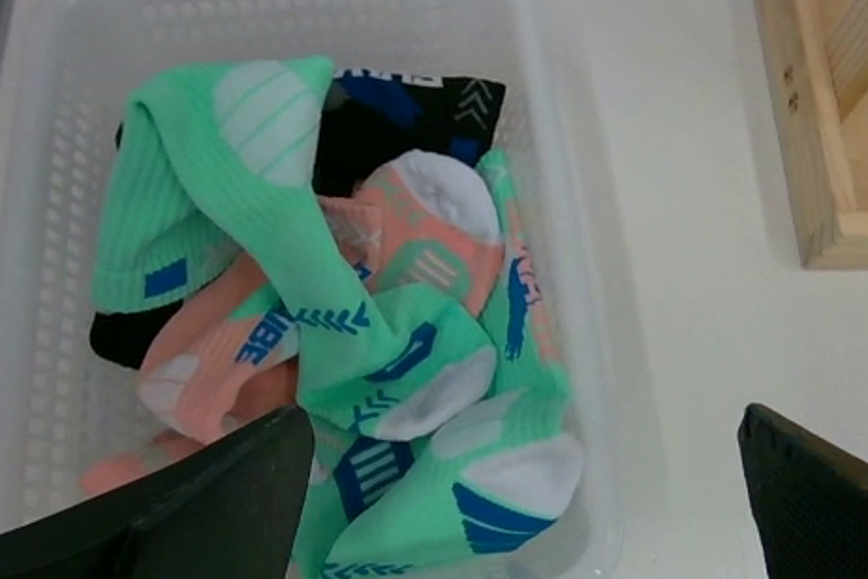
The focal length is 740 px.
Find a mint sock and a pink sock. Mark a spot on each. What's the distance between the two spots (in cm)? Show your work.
Mint sock: pixel (489, 484), depth: about 30.8 cm
Pink sock: pixel (421, 220), depth: about 38.3 cm
Offset in the image plane: about 12.7 cm
Depth offset = 38.3 - 30.8 = 7.5 cm
Distance = sqrt(offset in the image plane^2 + depth offset^2) = sqrt(12.7^2 + 7.5^2) = 14.7 cm
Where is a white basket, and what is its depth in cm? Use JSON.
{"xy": [418, 14], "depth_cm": 42.1}
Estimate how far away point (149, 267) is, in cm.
33.1
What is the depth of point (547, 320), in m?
0.343
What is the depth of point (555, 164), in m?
0.365
